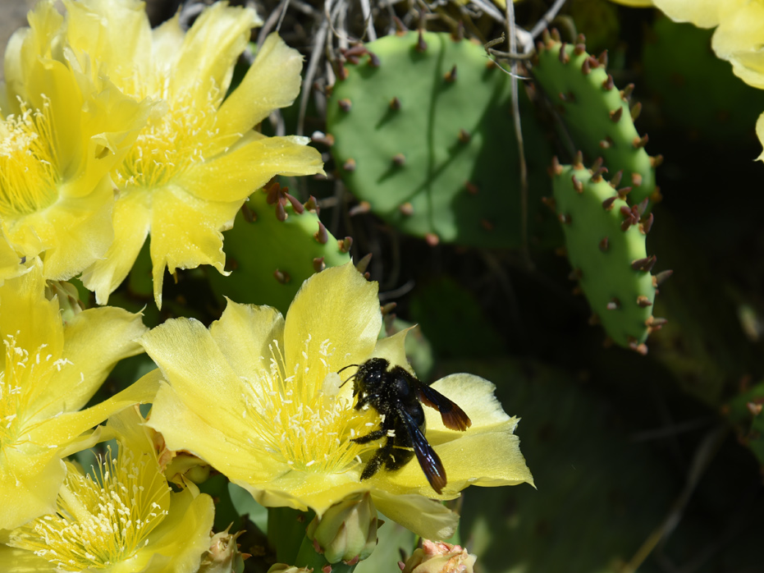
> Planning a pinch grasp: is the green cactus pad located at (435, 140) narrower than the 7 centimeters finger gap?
Yes
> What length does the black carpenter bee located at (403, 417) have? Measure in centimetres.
2.4 centimeters
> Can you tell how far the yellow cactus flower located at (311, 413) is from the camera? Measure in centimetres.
23.8 centimeters
